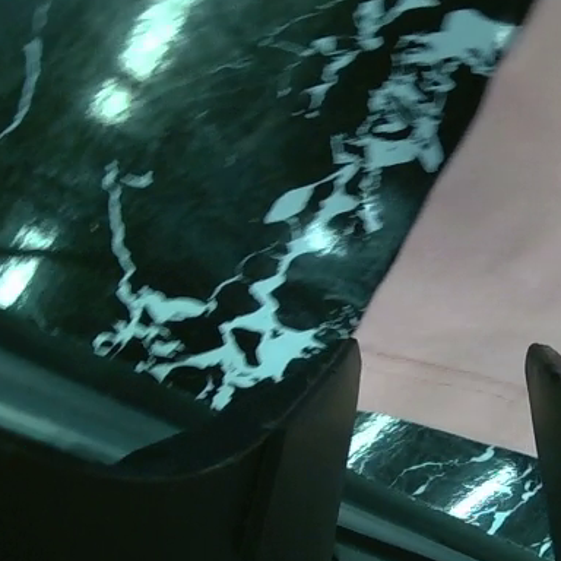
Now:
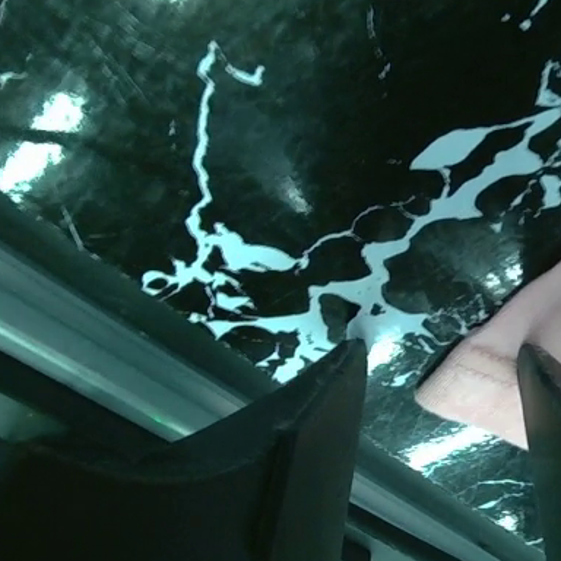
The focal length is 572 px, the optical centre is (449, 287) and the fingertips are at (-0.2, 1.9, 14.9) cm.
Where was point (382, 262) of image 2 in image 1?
[268, 295]
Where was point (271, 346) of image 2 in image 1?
[203, 380]
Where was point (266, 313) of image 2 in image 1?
[194, 351]
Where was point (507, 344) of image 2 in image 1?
[381, 341]
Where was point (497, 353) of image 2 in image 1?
[375, 350]
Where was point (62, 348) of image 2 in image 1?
[42, 415]
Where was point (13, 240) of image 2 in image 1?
out of view
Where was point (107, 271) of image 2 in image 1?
[65, 343]
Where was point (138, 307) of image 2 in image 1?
[94, 368]
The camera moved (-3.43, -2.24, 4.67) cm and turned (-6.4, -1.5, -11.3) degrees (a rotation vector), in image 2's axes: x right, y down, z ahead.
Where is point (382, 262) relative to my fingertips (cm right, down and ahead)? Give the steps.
Same point in image 1: (268, 295)
Lens distortion: small
With the camera's turn undone = (268, 295) rotated by (6.4, 1.5, 11.3) degrees = (291, 197)
Disparity in x = 291 - 382 = -91 px
Pixels from centre = 291 - 449 = -158 px
Depth = (focal length * move right - pixels from centre * move ahead) / disparity = (572 * (-3.43) - (-158) * 4.67) / (-91) = (-1961.96 - (-737.86)) / (-91) = -1224.1 / (-91) = 13.5 cm
Right of the camera = (x - centre x) * depth / focal length = (382 - 449) * 13.5 / 572 = -1.6 cm
Down from the camera = (y - centre y) * depth / focal length = (262 - 287) * 13.5 / 572 = -0.6 cm
Offset = (right, down, depth) - fingertips = (-1.6, -0.6, 13.5) - (-0.2, 1.9, 14.9) = (-1.4, -2.5, -1.4) cm
If I closed now, would that point be between the fingertips? no
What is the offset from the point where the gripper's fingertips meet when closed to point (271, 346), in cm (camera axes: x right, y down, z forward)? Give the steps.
Same point in image 1: (203, 380)
Lens distortion: small
With the camera's turn undone = (203, 380) rotated by (6.4, 1.5, 11.3) degrees = (215, 268)
Disparity in y = 268 - 346 = -78 px
Pixels from centre = 268 - 287 = -19 px
Depth = (focal length * move down - pixels from centre * move ahead) / disparity = (572 * (-2.24) - (-19) * 4.67) / (-78) = (-1281.28 - (-88.73)) / (-78) = -1192.55 / (-78) = 15.3 cm
Right of the camera = (x - centre x) * depth / focal length = (271 - 449) * 15.3 / 572 = -4.8 cm
Down from the camera = (y - centre y) * depth / focal length = (346 - 287) * 15.3 / 572 = 1.6 cm
Offset = (right, down, depth) - fingertips = (-4.8, 1.6, 15.3) - (-0.2, 1.9, 14.9) = (-4.6, -0.3, 0.4) cm
If I closed now, would that point be between the fingertips? maybe
